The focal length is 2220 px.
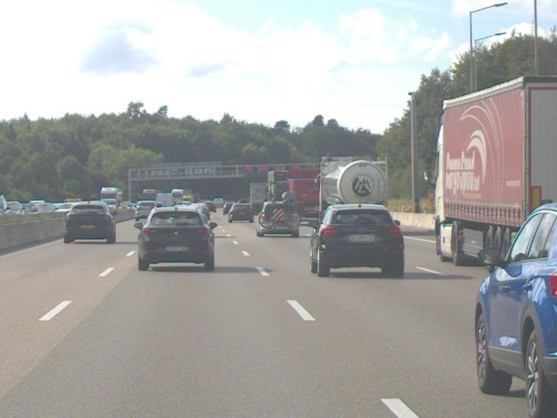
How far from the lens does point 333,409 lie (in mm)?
16503

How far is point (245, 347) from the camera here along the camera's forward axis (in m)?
23.5

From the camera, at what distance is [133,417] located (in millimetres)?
15802

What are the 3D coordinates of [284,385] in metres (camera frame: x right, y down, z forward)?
(0.05, 1.48, 18.65)

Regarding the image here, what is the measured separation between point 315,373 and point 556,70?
22.6 meters

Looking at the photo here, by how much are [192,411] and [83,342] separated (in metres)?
8.16

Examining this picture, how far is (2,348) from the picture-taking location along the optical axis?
2311cm

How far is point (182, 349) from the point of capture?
22.9 meters

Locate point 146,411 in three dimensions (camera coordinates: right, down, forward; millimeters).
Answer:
(-973, 1472, 16228)

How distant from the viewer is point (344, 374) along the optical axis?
19.7 metres

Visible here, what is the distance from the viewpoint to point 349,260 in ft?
146

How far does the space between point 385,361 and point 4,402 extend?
5360 mm

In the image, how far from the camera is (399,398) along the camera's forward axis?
17237 mm

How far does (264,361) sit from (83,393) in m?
3.77

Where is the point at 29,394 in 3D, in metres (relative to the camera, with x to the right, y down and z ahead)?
(-1.99, 1.48, 17.67)

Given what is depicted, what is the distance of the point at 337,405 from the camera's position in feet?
55.1
